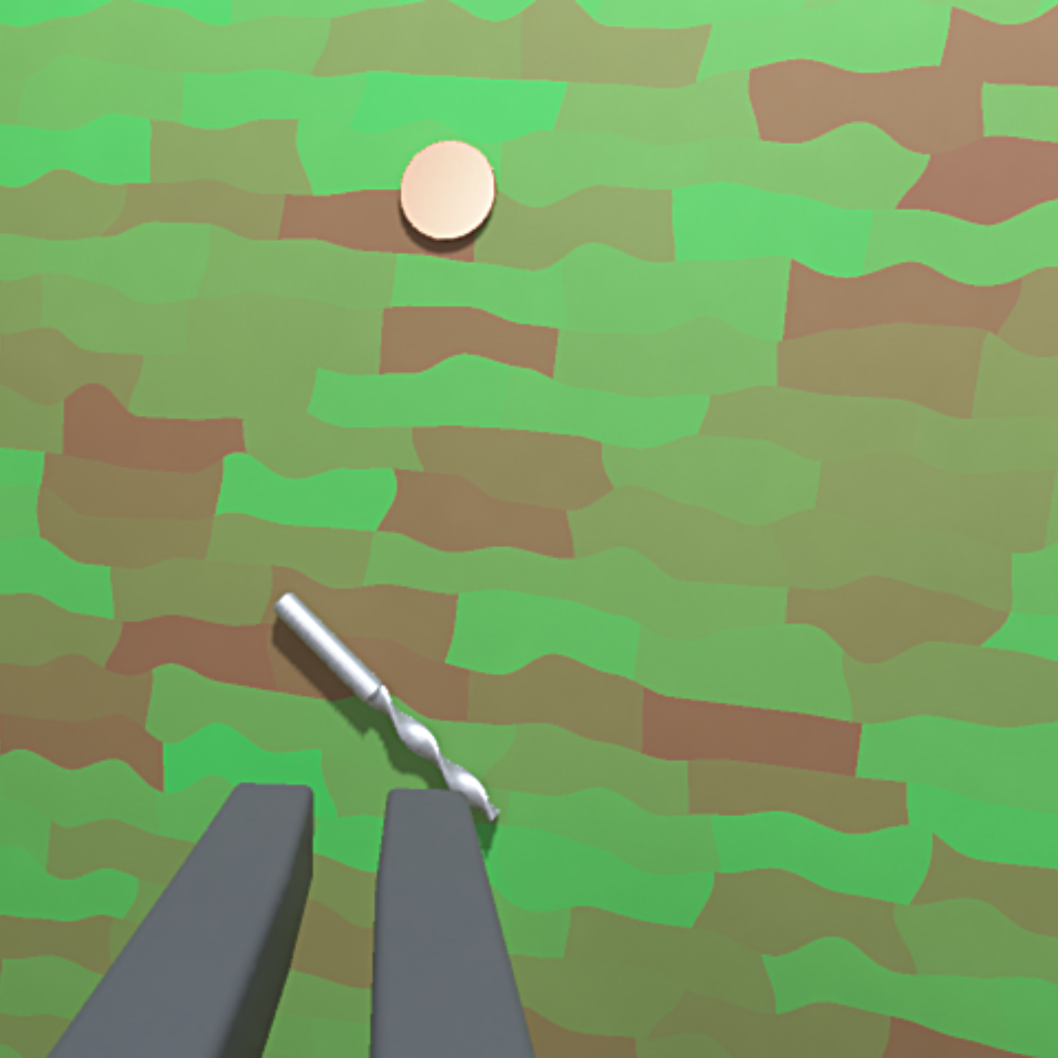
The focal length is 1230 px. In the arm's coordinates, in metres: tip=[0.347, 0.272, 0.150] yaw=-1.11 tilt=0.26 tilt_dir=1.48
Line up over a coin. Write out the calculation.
Coin: at (448, 190)
Spot straight below the gripper: (521, 671)
Error right in the picture ~ -0.019 m
Error up in the picture ~ 0.097 m
Picture right, in the arm's axes = (cos(yaw), sin(yaw)) = (cos(-1.11), sin(-1.11)) = (0.445, -0.896)
Picture up, in the arm's axes = (-sin(yaw), cos(yaw)) = (0.896, 0.445)
Move = error right * picture right + error up * picture up = -0.019 * (0.445, -0.896) + 0.097 * (0.896, 0.445) = (0.078, 0.060) m
New position = tip + move = (0.347, 0.272) + (0.078, 0.060) = (0.425, 0.332) m
Length of the move = sqrt(0.078**2 + 0.060**2) = 0.098 m
Lined up before the move (within 0.02 m)? 0.098 >= 0.02, so no
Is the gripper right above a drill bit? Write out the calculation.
Drill bit: at (378, 697)
Spot straight below the gripper: (521, 671)
Error right in the picture ~ -0.030 m
Error up in the picture ~ -0.007 m
Picture right, in the arm's axes = (cos(yaw), sin(yaw)) = (cos(-1.11), sin(-1.11)) = (0.445, -0.896)
Picture up, in the arm's axes = (-sin(yaw), cos(yaw)) = (0.896, 0.445)
Move = error right * picture right + error up * picture up = -0.030 * (0.445, -0.896) + (-0.007) * (0.896, 0.445) = (-0.020, 0.024) m
New position = tip + move = (0.347, 0.272) + (-0.020, 0.024) = (0.327, 0.296) m
Length of the move = sqrt((-0.020)**2 + 0.024**2) = 0.031 m
Lined up (within 0.02 m)? 0.031 >= 0.02, so no
